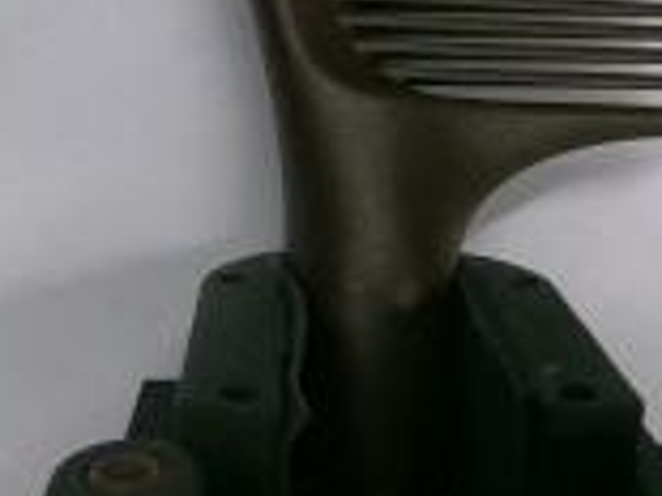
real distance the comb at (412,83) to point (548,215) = 3.0 centimetres
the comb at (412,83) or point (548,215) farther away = point (548,215)
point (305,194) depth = 8.7 centimetres
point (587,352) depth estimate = 7.9 centimetres
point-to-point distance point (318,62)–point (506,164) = 2.0 centimetres
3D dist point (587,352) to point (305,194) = 2.9 centimetres
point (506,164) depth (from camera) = 9.0 centimetres
